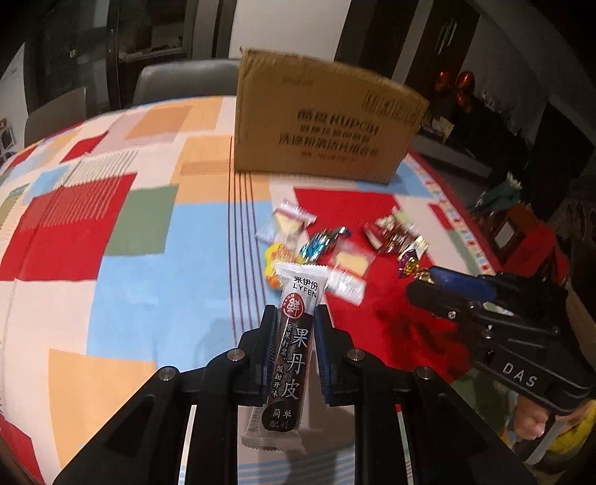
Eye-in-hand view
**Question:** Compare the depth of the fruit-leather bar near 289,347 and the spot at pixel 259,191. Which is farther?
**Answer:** The spot at pixel 259,191.

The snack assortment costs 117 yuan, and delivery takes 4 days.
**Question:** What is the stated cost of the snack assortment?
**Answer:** The stated cost of the snack assortment is 117 yuan.

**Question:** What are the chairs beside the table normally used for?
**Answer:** They are normally used for sitting on.

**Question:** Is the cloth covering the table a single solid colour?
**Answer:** No, the cloth has a pattern of patches in several colours.

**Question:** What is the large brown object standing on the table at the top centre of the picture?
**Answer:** It is a cardboard box with printed text on it.

